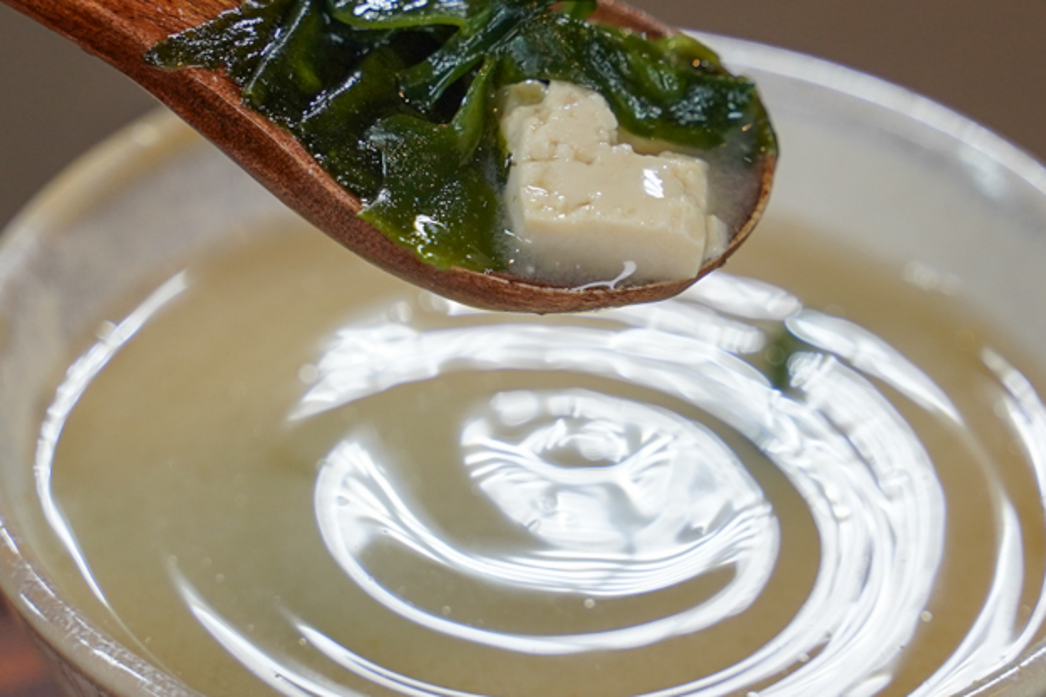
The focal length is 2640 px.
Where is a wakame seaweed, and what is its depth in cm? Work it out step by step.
Location: (443, 79)
Opposite edges: (151, 49), (765, 114)
Size in the image = √((765 - 151)² + (114 - 49)²) = 617 px
Actual size ≈ 5.9 cm
Depth = focal length × actual size / size in the image = 2640 × 5.9 / 617 = 25.2 cm
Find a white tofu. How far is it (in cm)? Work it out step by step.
Location: (600, 193)
Opposite edges: (500, 118), (699, 268)
Size in the image = √((699 - 500)² + (268 - 118)²) = 249 px
Actual size ≈ 2.3 cm
Depth = focal length × actual size / size in the image = 2640 × 2.3 / 249 = 24.4 cm
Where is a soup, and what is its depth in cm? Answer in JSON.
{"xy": [564, 506], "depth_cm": 26.3}
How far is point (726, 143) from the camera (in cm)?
26.1
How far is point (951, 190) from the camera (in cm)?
28.6
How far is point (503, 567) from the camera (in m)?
0.255
